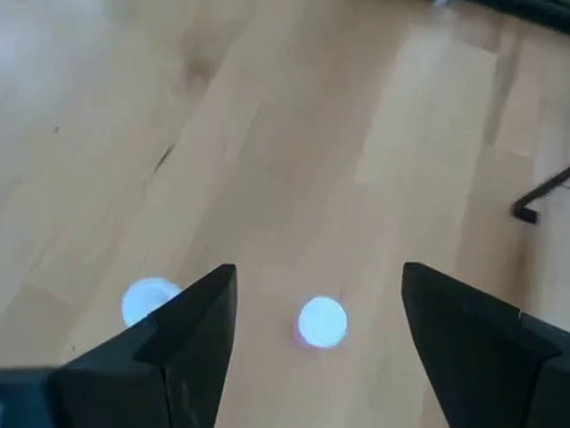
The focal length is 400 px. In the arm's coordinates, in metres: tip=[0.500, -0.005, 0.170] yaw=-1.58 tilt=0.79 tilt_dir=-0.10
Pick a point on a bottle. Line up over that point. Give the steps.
Bottle: pixel (322, 322)
Spot straight below the gripper: (277, 349)
Gap right in the picture ≈ 0.019 m
Gap up in the picture ≈ 0.008 m
Picture right, in the arm's axes = (cos(yaw), sin(yaw)) = (cos(-1.58), sin(-1.58)) = (-0.009, -1.000)
Picture up, in the arm's axes = (-sin(yaw), cos(yaw)) = (1.000, -0.009)
Move = gap right · picture right + gap up · picture up = 0.019 · (-0.009, -1.000) + 0.008 · (1.000, -0.009) = (0.008, -0.019) m
New position = tip + move = (0.500, -0.005) + (0.008, -0.019) = (0.508, -0.024) m
Length of the move = √(0.008² + (-0.019)²) = 0.021 m
Already lined up (within 0.02 m)? 0.021 ≥ 0.02, so no
